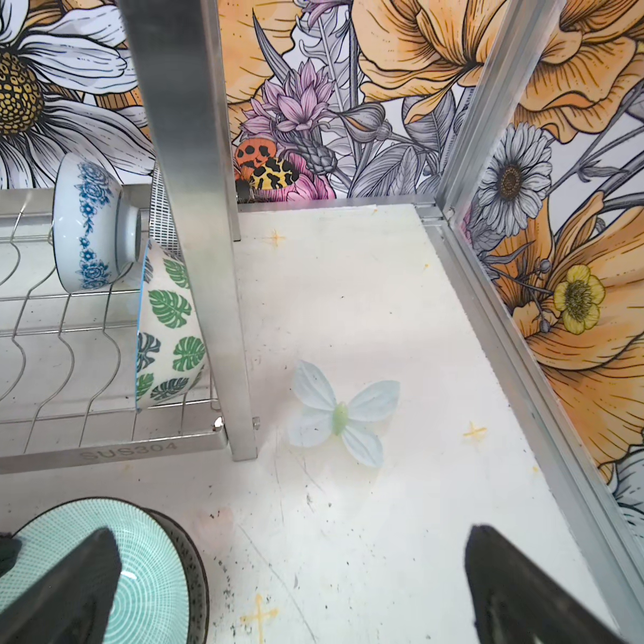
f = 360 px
> Is the horizontal gap from the blue floral bowl at (86,223) to the left edge bigger than half the image width?
A: yes B: no
B: no
> If this image were split down the middle into two tiles, which tile would hold the part of the green-leaf bowl at (170,329), left or right?
A: left B: right
A: left
> Would nudging the camera leftward bring the green-leaf bowl at (170,329) closer to the middle of the view?
A: yes B: no
A: yes
